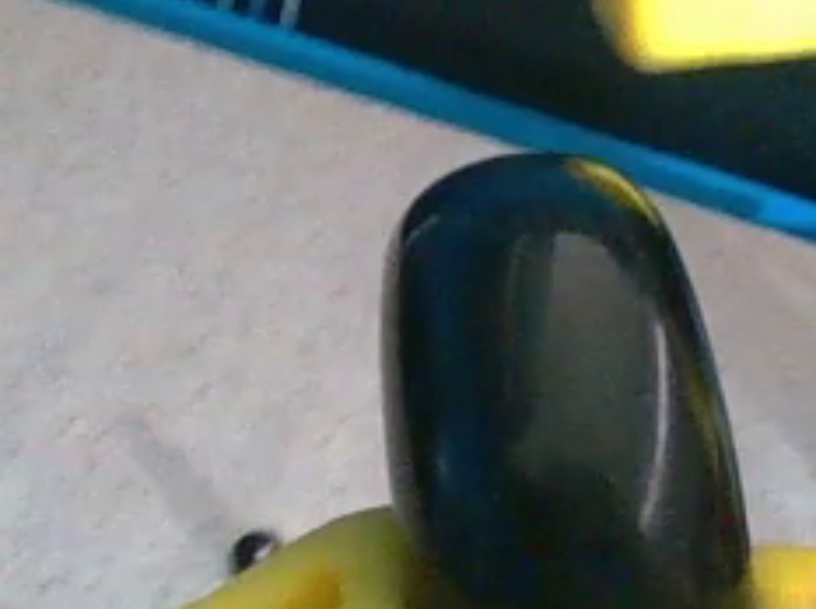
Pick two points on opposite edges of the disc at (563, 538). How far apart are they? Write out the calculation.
Actual span ≈ 1.8 cm
Endpoints: (415, 561), (744, 512)
Span in pixels = √((744 - 415)² + (561 - 512)²) = 333 px
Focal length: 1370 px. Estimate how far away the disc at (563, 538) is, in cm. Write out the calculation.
Distance = focal length · actual span / span in pixels = 1370 · 1.8 / 333 = 7.4 cm
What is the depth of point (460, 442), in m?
0.073
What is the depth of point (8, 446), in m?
0.429
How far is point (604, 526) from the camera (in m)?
0.070
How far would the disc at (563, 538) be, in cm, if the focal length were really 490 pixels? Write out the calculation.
Distance = focal length · actual span / span in pixels = 490 · 1.8 / 333 = 2.6 cm
